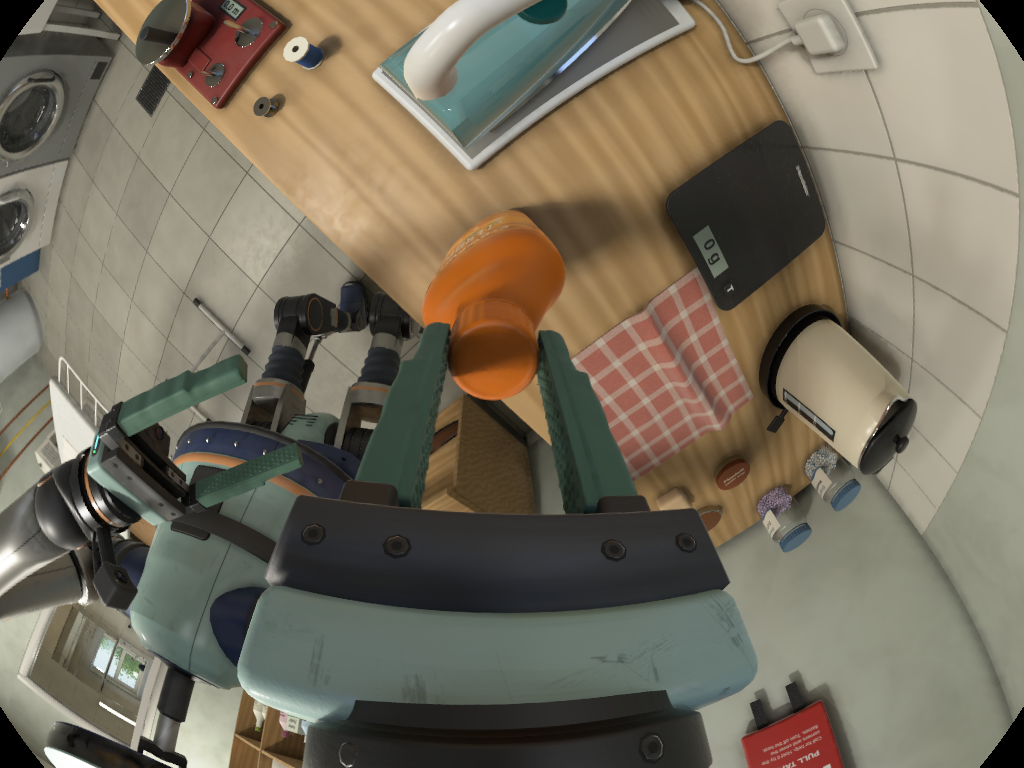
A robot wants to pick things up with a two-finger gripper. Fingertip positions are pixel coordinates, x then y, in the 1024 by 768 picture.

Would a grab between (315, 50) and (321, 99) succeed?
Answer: No

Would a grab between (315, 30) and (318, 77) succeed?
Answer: Yes

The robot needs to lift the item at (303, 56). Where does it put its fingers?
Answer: [[295, 74], [323, 38]]

